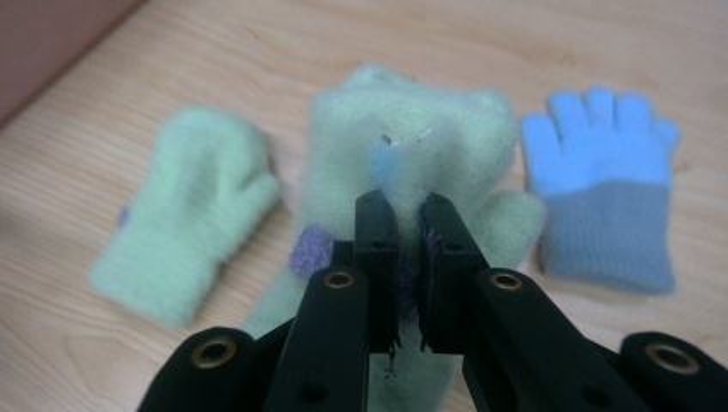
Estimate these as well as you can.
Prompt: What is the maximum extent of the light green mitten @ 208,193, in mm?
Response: 108 mm

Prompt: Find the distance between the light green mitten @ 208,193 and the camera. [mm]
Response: 192 mm

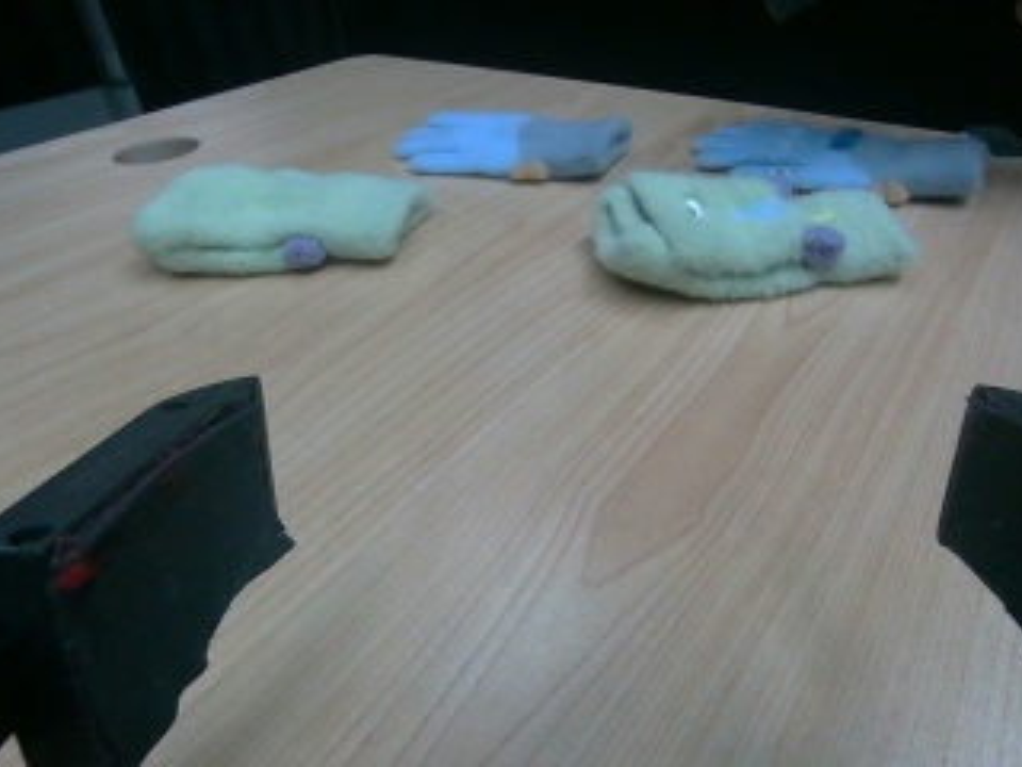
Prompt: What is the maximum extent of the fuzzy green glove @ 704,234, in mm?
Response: 117 mm

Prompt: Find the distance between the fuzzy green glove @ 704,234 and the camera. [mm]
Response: 243 mm

